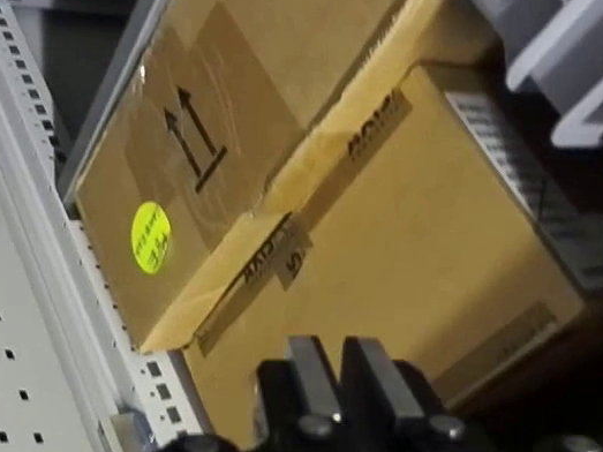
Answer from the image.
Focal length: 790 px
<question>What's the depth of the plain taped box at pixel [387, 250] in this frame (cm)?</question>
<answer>approximately 57.4 cm</answer>
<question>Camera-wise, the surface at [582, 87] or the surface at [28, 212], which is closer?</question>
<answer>the surface at [582, 87]</answer>
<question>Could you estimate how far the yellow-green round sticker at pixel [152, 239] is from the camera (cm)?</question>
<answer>approximately 70.8 cm</answer>
